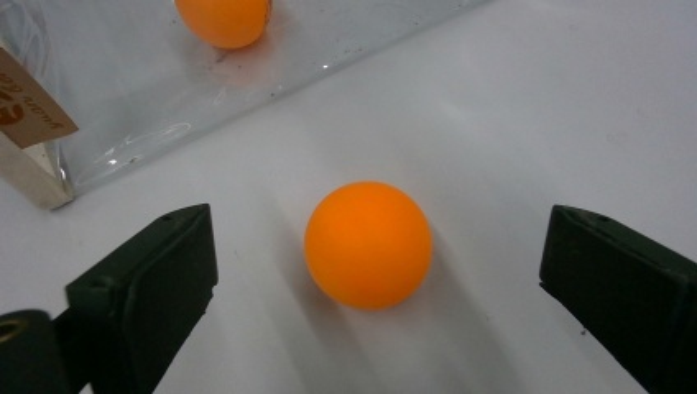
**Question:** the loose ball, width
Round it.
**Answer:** 4 cm

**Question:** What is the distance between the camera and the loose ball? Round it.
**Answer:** 10 cm

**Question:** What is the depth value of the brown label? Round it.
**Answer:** 11 cm

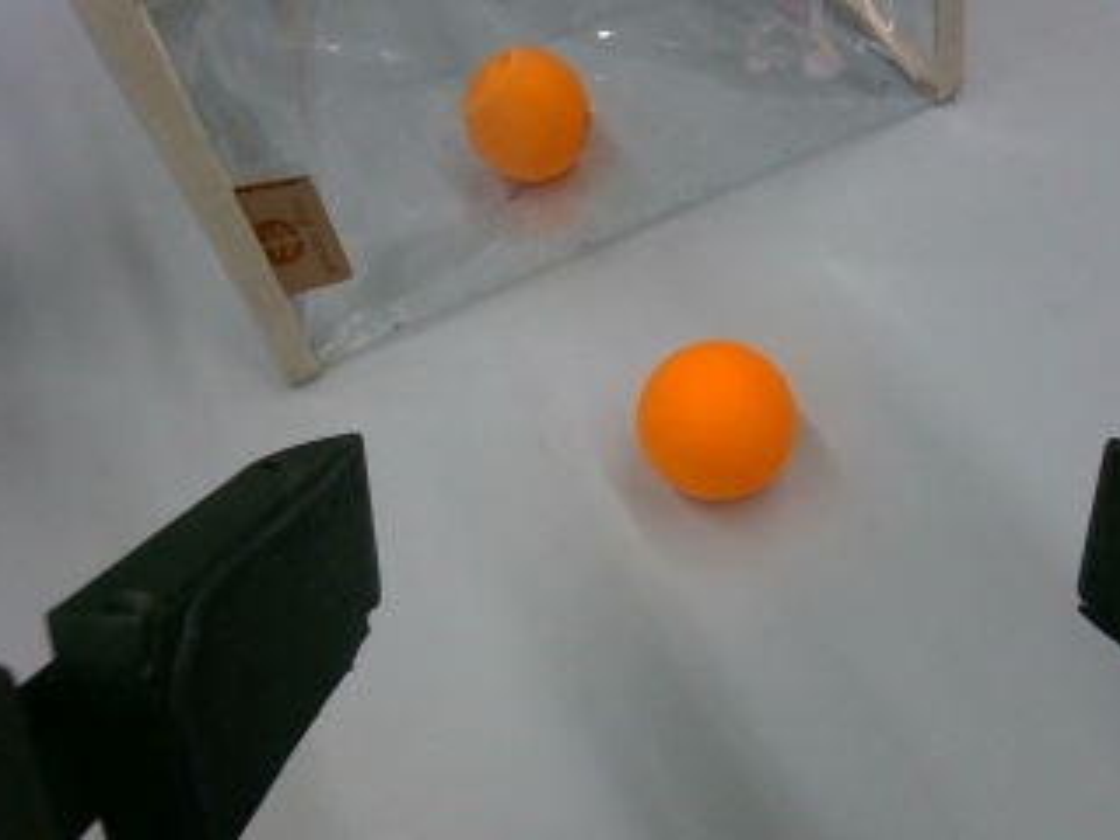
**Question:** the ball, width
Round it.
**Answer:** 4 cm

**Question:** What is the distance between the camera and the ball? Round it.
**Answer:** 18 cm

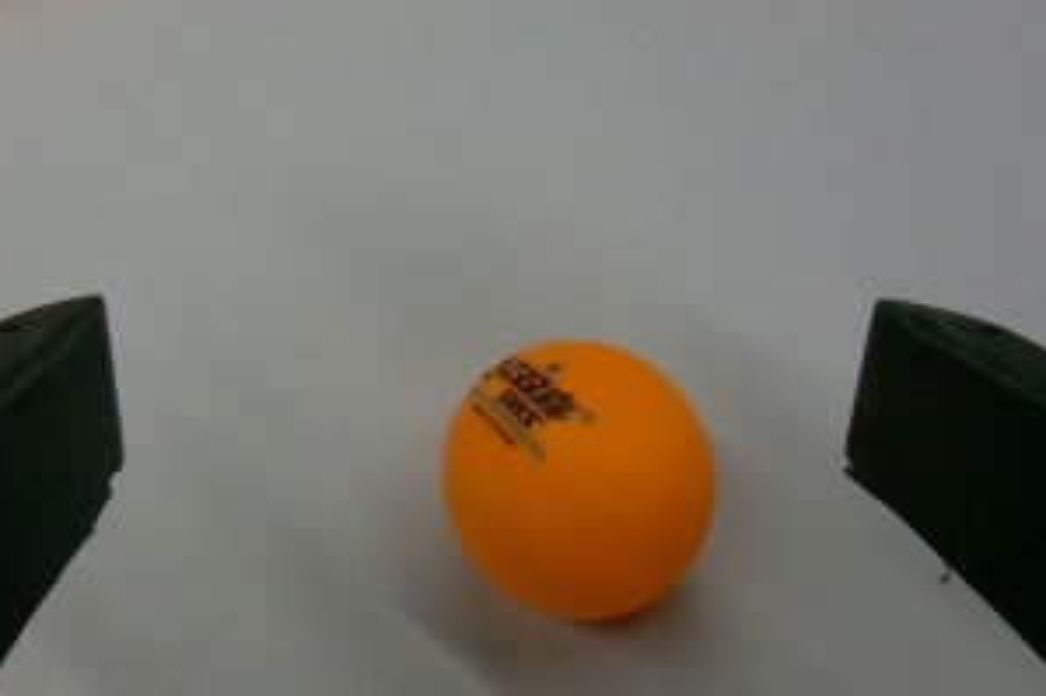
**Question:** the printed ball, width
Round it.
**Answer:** 4 cm

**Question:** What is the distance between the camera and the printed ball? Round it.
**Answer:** 10 cm

